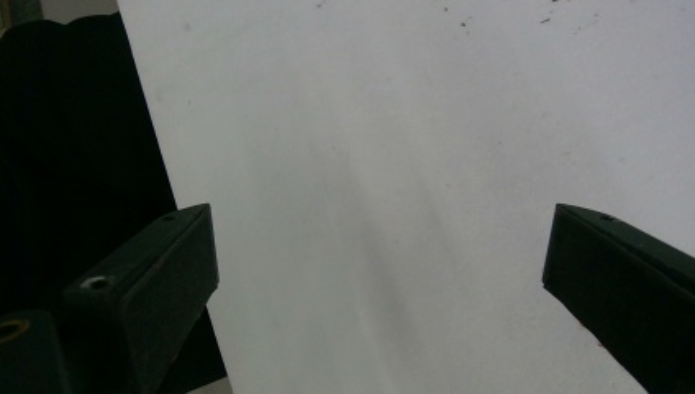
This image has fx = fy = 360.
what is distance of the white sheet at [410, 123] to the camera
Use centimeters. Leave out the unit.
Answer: 19
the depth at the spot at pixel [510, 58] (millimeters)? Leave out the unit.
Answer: 185
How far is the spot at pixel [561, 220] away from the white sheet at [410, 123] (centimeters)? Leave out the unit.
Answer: 11
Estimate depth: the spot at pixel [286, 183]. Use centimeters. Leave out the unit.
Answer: 20
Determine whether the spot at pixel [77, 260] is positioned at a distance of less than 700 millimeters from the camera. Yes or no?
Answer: yes
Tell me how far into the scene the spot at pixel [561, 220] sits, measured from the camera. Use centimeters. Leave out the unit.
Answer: 9
